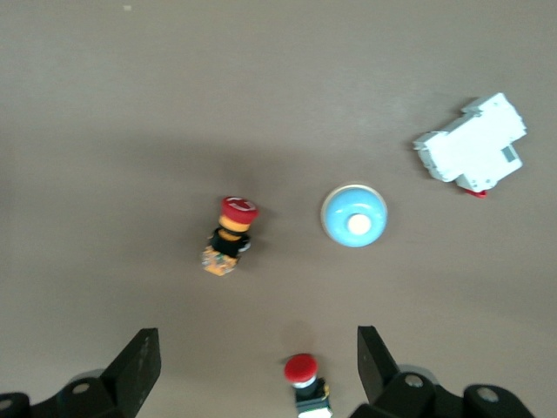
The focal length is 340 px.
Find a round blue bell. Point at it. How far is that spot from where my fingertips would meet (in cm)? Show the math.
Where the fingertips would meet: pixel (258, 333), depth ~ 16.4 cm
Round blue bell: pixel (355, 216), depth ~ 31.2 cm
Ahead = object depth - fingertip depth = 31.2 - 16.4 = 14.8 cm
Right of the fingertips ~ 8.0 cm
Down from the fingertips ~ -5.4 cm
Straight-line distance = sqrt(ahead**2 + right**2 + down**2) = sqrt(14.8**2 + 8.0**2 + (-5.4)**2) = 17.7 cm
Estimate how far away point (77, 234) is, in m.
0.38
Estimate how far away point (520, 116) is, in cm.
31.5
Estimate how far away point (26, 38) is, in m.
0.33
